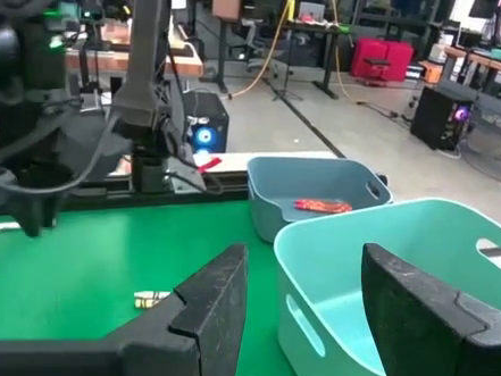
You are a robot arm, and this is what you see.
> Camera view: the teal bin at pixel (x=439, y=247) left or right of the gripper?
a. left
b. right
b.
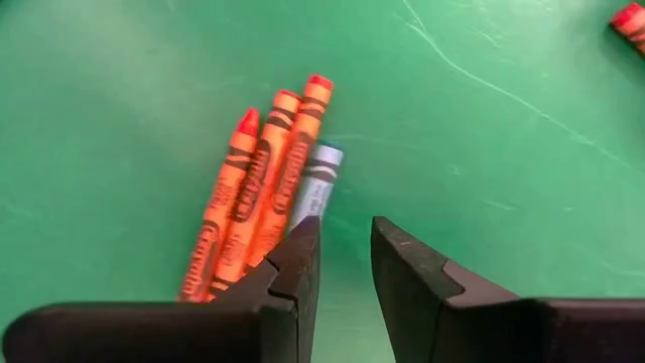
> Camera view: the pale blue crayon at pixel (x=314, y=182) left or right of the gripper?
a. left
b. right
a.
